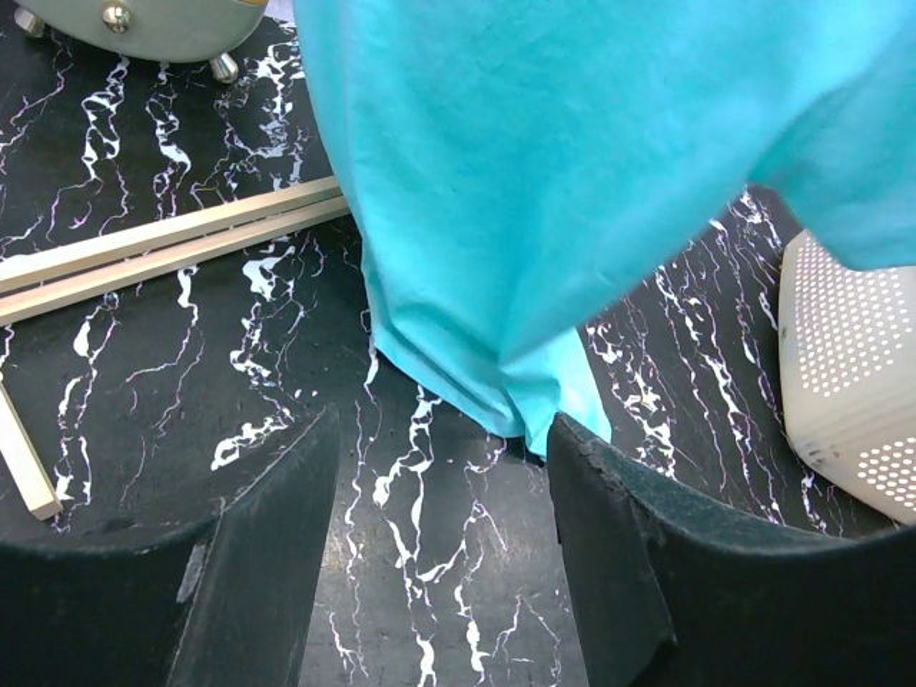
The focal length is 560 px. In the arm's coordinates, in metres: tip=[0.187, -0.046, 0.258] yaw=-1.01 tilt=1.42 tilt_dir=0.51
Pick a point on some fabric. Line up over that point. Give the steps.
Fabric: pixel (530, 150)
Spot straight below the gripper: (309, 569)
Offset right in the image: about 0.059 m
Offset up in the image: about 0.175 m
Image right, in the arm's axes = (cos(yaw), sin(yaw)) = (cos(-1.01), sin(-1.01)) = (0.532, -0.847)
Image up, in the arm's axes = (-sin(yaw), cos(yaw)) = (0.847, 0.532)
Move = offset right * image right + offset up * image up = 0.059 * (0.532, -0.847) + 0.175 * (0.847, 0.532) = (0.180, 0.043) m
Target = tip + move = (0.187, -0.046) + (0.180, 0.043) = (0.367, -0.003) m
Length of the move = sqrt(0.180^2 + 0.043^2) = 0.185 m
Lined up already (within 0.02 m)? 0.185 >= 0.02, so no
